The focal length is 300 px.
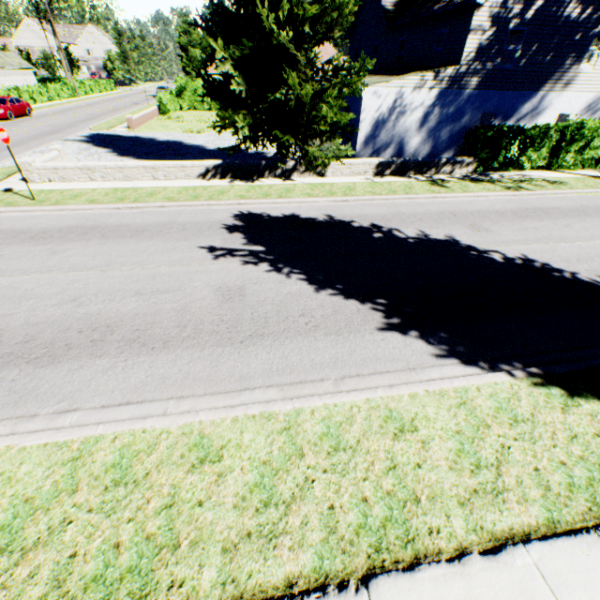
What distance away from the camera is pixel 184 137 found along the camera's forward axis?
870 inches

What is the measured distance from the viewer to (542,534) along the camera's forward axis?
3258mm

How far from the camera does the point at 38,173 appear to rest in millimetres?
12234

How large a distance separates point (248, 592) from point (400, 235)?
8.96 m

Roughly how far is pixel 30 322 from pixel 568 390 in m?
9.68

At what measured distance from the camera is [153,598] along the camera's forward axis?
9.15 ft

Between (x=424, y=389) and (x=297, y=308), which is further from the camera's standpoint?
(x=297, y=308)

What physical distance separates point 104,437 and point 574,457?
20.3ft

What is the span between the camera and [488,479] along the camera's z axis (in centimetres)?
369

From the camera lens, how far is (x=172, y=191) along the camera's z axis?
472 inches

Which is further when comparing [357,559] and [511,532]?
[511,532]

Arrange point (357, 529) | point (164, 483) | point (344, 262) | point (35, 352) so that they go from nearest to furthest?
point (357, 529)
point (164, 483)
point (35, 352)
point (344, 262)

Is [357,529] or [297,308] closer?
[357,529]

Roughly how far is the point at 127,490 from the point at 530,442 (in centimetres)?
518

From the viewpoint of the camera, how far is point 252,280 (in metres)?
7.23

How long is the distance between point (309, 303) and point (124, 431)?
4.00 metres

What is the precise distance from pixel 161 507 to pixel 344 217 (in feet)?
31.1

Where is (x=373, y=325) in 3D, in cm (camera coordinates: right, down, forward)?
(149, 52, 605)

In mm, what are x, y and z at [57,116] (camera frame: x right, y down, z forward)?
(-23578, -17832, 29188)

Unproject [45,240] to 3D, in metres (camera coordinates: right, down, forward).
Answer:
(-7.32, -1.71, 8.62)

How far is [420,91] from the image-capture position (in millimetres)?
15852

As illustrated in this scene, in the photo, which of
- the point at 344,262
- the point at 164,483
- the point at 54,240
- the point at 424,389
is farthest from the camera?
the point at 54,240

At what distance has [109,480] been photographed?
11.7 feet
